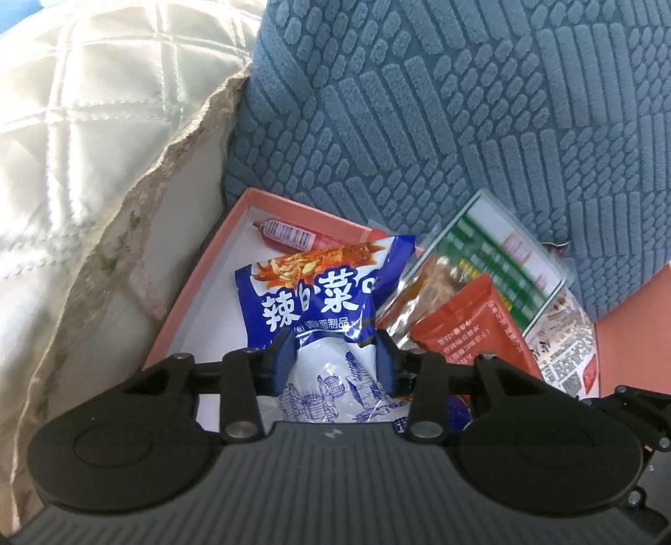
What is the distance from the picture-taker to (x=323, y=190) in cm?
21.6

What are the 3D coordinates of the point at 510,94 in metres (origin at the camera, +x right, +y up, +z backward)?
(0.091, 0.092, -0.131)

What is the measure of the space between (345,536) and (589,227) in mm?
247

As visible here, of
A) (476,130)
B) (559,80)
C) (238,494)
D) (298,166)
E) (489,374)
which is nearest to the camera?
(238,494)

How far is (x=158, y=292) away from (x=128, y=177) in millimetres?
78

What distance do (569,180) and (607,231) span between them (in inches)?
2.50

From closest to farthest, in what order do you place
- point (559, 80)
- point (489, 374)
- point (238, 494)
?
point (238, 494), point (489, 374), point (559, 80)

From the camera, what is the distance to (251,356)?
0.10m

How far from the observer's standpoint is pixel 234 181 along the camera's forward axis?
212 millimetres

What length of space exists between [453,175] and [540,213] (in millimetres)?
72

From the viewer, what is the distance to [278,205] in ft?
0.72

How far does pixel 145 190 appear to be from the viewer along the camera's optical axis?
0.417ft

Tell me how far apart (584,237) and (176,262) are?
0.29 meters

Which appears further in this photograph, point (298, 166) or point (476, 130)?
point (298, 166)

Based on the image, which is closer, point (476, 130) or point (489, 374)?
point (489, 374)

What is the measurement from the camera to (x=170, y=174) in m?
0.15

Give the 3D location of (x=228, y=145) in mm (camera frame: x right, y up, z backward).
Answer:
(-75, 81, -191)

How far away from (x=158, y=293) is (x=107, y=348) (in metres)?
0.05

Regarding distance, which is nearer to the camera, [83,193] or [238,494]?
[238,494]

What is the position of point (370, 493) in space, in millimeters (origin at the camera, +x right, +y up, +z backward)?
(5, -38, -43)

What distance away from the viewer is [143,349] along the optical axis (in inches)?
6.14

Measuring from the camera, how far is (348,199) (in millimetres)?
218

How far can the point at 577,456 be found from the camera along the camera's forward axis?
42mm
